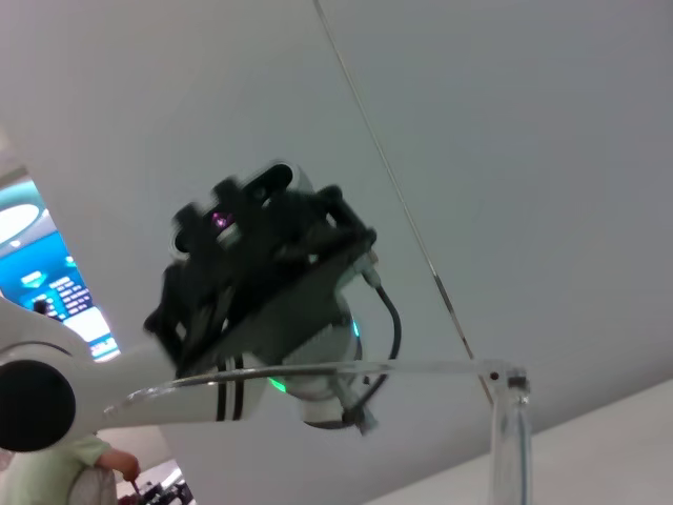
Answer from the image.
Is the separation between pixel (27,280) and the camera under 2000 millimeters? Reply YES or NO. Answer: NO
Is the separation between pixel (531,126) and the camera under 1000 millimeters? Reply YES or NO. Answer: YES
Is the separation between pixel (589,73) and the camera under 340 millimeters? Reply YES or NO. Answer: NO
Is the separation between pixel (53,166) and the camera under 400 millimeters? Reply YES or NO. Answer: NO
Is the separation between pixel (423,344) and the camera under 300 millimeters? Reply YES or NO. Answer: NO
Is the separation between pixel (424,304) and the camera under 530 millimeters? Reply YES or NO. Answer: NO
